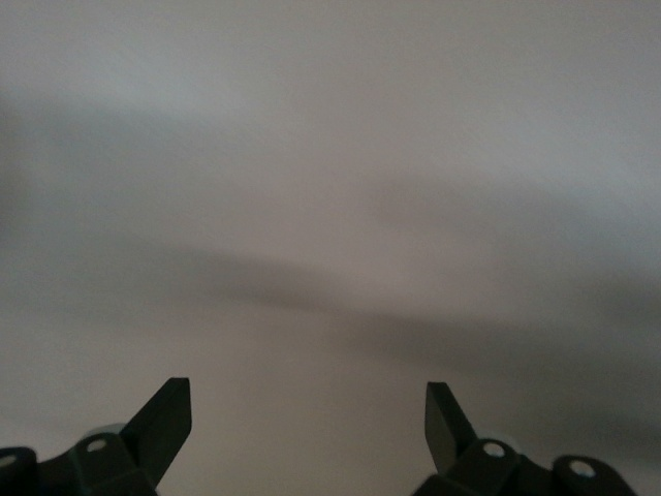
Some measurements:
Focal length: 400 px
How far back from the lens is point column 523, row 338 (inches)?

10.5 inches

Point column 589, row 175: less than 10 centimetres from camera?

No

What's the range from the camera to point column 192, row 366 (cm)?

28.7 centimetres

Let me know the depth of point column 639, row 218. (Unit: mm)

243 millimetres

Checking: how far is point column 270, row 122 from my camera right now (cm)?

24.4 centimetres

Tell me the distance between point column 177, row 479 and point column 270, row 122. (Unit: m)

0.281 metres

